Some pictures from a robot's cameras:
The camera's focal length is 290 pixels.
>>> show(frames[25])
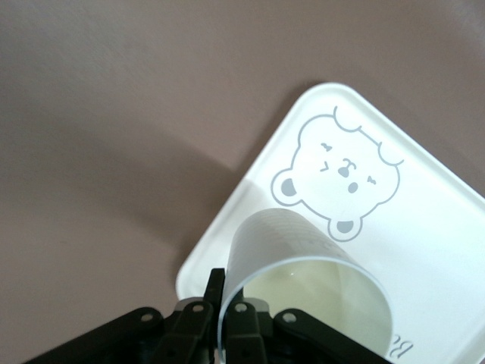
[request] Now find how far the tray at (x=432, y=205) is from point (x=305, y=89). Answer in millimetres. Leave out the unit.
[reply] 154
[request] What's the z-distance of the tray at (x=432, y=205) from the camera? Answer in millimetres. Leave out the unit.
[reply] 260
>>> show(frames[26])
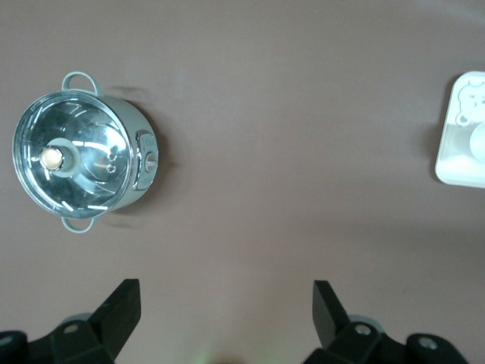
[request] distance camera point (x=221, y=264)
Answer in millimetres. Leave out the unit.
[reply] 694
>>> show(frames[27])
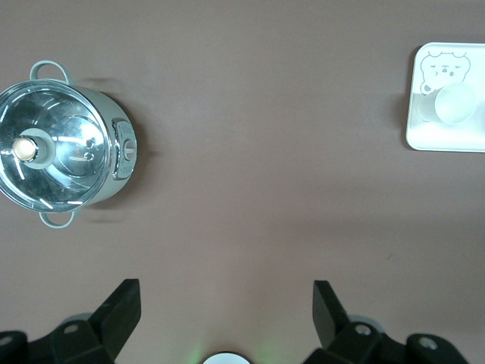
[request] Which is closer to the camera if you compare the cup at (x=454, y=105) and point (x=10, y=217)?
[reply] cup at (x=454, y=105)
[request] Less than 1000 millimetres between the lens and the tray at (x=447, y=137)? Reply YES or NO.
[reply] YES.
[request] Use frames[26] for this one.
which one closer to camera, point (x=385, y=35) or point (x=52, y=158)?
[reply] point (x=52, y=158)
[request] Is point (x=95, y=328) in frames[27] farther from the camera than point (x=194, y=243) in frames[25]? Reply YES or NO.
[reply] NO.
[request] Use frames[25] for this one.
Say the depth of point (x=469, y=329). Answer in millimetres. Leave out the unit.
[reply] 296
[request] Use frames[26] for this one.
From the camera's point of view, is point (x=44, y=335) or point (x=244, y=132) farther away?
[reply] point (x=44, y=335)
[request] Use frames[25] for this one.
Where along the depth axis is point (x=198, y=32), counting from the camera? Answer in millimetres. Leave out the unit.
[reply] 213
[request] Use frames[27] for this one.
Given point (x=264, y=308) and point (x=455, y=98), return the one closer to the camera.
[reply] point (x=455, y=98)
